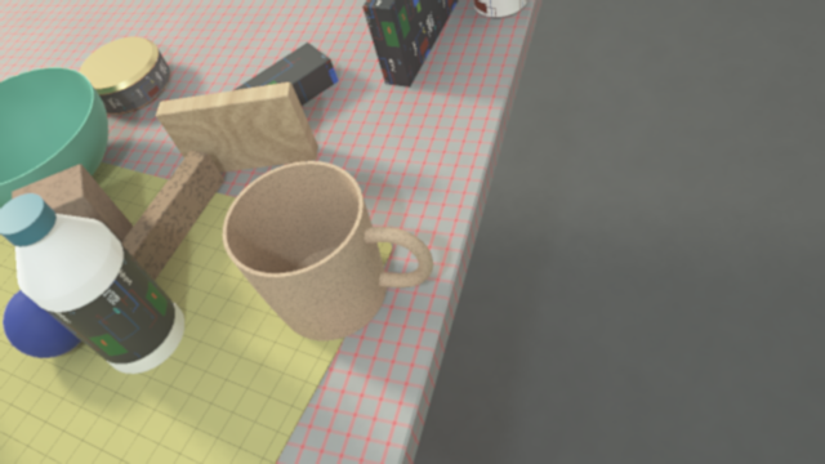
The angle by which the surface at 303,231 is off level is 85°.
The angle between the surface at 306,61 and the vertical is 90°.
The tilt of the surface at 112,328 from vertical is 0°.
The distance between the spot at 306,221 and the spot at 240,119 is 0.12 m.
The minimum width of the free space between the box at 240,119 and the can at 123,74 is 0.11 m.
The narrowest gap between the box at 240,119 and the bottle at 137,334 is 0.13 m.
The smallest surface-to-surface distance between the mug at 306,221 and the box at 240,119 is 0.09 m.
